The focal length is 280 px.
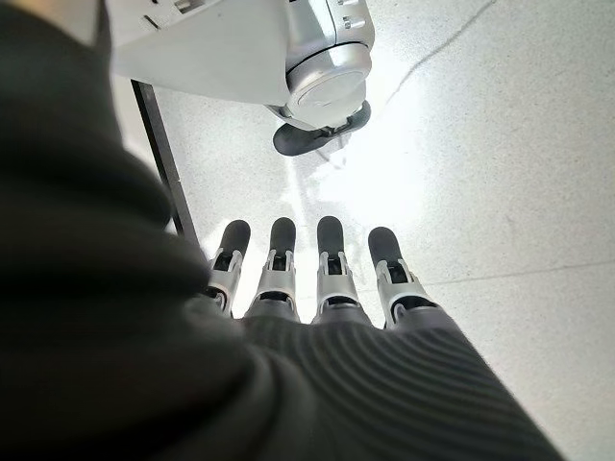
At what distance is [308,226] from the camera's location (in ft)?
2.020

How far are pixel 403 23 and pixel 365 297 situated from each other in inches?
20.53

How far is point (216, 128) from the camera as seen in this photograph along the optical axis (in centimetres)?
59.8

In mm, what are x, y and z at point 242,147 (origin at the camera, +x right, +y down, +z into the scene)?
(-84, -176, 599)

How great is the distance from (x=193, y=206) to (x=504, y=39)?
0.648m

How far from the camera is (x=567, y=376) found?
557 mm

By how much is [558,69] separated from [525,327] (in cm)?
46.8

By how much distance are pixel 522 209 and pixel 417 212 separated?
0.176 m

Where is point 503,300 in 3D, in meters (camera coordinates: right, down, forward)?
(0.436, 0.137, 0.565)

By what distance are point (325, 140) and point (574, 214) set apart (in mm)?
458

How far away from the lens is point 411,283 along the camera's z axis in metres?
0.099

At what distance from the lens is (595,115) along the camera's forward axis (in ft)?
1.479

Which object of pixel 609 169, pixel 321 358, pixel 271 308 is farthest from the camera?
pixel 609 169

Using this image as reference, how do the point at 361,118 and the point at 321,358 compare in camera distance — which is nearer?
the point at 321,358

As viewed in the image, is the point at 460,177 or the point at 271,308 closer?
the point at 271,308

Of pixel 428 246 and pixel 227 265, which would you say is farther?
pixel 428 246

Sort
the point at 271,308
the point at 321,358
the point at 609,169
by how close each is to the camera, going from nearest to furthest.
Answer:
the point at 321,358 → the point at 271,308 → the point at 609,169

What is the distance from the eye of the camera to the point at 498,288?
1.847ft

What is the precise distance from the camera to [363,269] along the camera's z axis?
0.615 meters

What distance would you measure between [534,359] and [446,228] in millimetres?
327

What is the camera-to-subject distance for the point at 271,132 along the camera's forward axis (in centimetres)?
58.3

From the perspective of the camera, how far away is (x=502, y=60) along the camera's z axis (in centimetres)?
47.1

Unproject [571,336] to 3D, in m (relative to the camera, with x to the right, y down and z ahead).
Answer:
(0.558, 0.205, 0.540)
